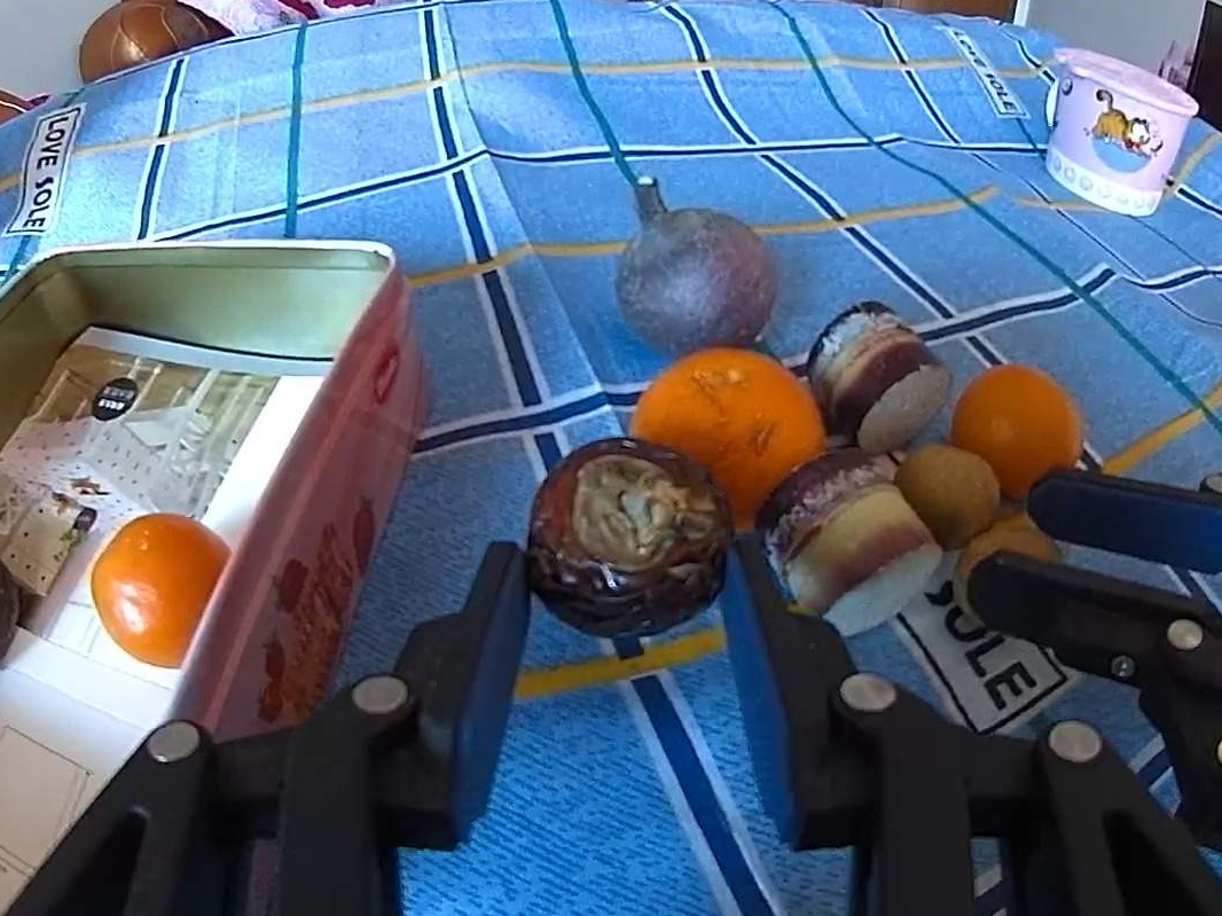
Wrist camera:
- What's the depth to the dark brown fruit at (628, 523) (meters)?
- 0.112 m
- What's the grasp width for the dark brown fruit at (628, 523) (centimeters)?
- 3.3 cm
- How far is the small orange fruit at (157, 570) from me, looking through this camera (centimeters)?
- 11.1 cm
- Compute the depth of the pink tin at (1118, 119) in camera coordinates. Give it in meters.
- 0.317 m
